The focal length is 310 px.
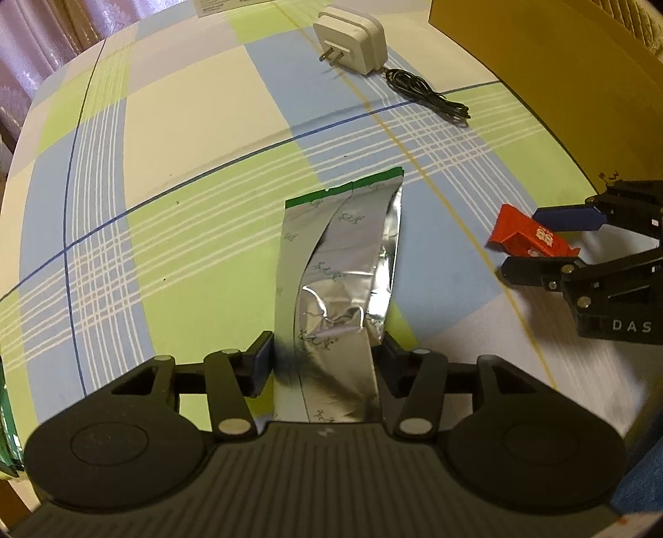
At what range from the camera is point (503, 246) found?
0.186 meters

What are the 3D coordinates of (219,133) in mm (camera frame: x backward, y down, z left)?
(-230, -108, 89)

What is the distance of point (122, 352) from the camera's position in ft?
0.555

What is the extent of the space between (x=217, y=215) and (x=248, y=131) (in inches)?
3.15

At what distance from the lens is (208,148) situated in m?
0.225

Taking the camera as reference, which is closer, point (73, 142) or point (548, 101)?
point (548, 101)

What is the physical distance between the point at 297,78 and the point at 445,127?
0.468ft

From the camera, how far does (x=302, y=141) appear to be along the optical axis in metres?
0.225

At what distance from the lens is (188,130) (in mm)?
233

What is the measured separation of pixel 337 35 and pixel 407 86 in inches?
3.02

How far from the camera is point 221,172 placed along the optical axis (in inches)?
8.50

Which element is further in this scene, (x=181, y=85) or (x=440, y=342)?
(x=181, y=85)

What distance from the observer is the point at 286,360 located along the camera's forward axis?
12.7cm

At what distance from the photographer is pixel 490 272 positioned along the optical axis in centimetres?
18.5

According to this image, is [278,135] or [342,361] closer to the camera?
[342,361]

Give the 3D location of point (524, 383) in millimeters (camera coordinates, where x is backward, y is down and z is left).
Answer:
(-72, 35, -58)

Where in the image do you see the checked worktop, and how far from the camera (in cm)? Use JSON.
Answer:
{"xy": [187, 137], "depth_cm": 23.0}

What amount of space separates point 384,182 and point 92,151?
289mm
